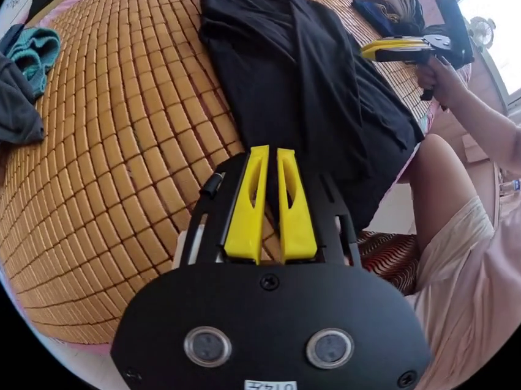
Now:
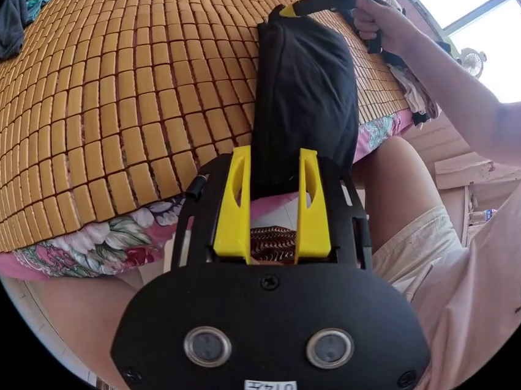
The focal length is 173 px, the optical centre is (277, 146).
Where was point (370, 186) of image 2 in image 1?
[416, 186]
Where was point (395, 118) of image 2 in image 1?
[429, 114]
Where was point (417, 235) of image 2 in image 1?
[459, 225]
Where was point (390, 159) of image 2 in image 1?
[432, 159]
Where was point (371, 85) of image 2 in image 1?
[406, 89]
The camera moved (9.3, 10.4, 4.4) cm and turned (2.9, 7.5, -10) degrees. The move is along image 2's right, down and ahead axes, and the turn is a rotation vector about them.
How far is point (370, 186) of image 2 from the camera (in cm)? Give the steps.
In image 1: (416, 186)
Lens distortion: too large to triangulate
Depth by eye ≈ 43.8 cm
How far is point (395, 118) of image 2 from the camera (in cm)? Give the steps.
In image 1: (429, 114)
Lens distortion: too large to triangulate
Depth by eye ≈ 52.4 cm
